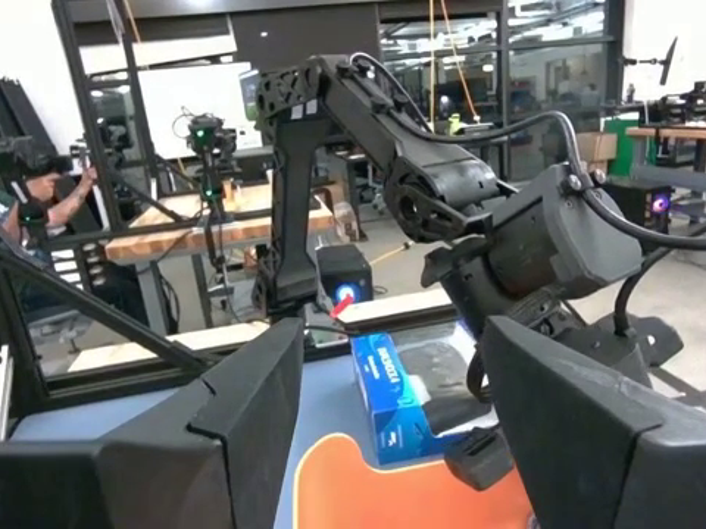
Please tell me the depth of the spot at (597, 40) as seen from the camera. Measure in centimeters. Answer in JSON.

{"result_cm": 481.7}

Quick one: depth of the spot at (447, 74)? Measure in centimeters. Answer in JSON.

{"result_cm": 464.8}

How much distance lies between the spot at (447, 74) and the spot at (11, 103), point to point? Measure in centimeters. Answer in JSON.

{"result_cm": 369.1}

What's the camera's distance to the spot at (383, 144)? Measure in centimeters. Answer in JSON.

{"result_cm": 37.1}

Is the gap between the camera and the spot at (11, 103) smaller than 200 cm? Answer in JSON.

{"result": false}

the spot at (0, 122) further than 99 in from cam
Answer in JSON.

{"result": true}

